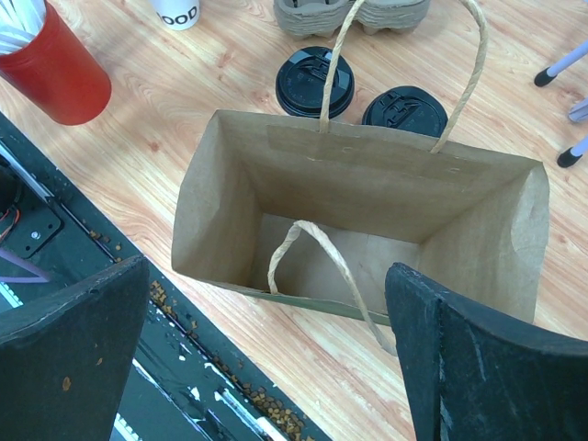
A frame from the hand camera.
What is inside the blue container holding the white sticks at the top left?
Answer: The container is red, not blue.
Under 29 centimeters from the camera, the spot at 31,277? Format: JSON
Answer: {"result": false}
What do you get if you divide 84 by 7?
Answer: Dividing 84 by 7 gives 12.
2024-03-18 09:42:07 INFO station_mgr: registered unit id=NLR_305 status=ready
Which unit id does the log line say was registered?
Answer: NLR_305
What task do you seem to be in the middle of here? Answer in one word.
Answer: Packing
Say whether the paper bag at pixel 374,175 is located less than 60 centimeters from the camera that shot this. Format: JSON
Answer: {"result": true}
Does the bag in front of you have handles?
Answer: Yes, it has two.
